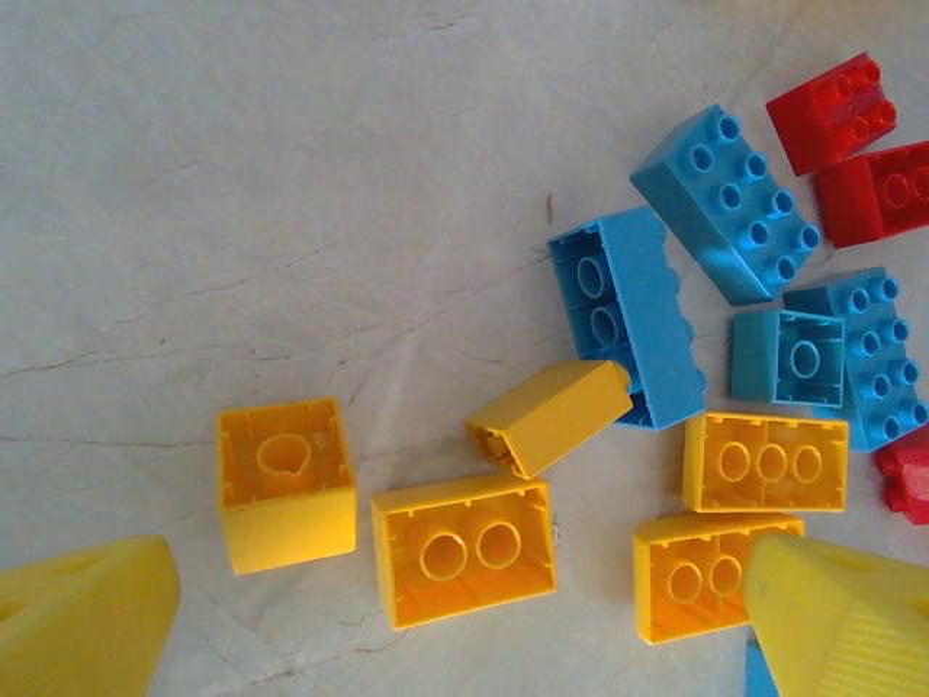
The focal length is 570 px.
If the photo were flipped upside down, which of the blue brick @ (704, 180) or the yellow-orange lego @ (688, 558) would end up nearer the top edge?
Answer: the yellow-orange lego
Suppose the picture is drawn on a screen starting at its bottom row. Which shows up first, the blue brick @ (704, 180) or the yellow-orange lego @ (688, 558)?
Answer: the yellow-orange lego
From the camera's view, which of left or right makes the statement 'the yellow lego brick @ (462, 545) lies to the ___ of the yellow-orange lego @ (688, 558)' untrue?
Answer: right
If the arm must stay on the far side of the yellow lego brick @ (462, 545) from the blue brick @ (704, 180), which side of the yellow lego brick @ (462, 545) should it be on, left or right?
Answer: left
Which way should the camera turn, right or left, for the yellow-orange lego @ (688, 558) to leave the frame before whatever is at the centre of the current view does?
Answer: left
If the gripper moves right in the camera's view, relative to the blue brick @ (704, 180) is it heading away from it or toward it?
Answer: toward it
